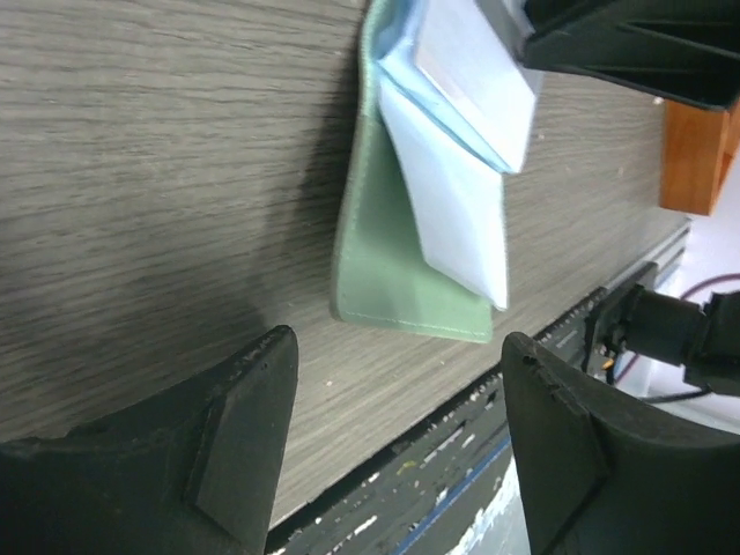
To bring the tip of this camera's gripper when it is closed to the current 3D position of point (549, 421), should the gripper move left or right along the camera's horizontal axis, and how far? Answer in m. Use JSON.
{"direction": "right", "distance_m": 0.028}

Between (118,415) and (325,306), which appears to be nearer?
(118,415)

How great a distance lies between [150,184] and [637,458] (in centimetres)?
10.8

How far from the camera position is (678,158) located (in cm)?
45.0

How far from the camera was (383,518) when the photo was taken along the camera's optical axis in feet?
0.76

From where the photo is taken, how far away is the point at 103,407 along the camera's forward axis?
0.396 ft

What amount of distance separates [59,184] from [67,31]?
28mm

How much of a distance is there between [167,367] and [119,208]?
0.04m

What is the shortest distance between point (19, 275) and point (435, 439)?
20.1 cm

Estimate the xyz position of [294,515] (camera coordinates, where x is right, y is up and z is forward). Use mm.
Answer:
(-27, -87, 185)

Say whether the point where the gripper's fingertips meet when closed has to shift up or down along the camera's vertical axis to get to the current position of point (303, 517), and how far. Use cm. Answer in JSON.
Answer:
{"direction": "down", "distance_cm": 7.2}

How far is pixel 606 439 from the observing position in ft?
0.23

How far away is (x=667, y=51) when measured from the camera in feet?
0.57

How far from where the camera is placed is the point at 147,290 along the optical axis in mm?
121

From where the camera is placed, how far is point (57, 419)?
0.11 m

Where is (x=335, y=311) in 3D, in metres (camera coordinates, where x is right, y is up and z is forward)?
(-0.009, -0.009, 0.140)

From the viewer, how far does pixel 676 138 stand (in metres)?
0.44

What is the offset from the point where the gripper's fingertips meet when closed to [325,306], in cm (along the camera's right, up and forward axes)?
(-2.3, 0.9, 1.8)

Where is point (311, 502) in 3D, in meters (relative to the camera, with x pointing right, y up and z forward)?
(-0.022, -0.085, 0.190)

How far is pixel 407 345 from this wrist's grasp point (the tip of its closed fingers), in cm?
6.4

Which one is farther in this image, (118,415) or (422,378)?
(422,378)

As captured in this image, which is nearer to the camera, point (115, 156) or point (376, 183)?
point (115, 156)

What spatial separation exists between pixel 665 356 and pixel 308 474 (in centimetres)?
38.6

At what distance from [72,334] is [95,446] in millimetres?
56

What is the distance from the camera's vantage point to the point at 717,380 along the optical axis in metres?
0.39

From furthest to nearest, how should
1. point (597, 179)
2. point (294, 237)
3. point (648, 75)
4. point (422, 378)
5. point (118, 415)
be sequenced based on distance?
point (597, 179), point (422, 378), point (648, 75), point (294, 237), point (118, 415)

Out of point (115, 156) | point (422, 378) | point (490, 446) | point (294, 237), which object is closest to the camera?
point (115, 156)
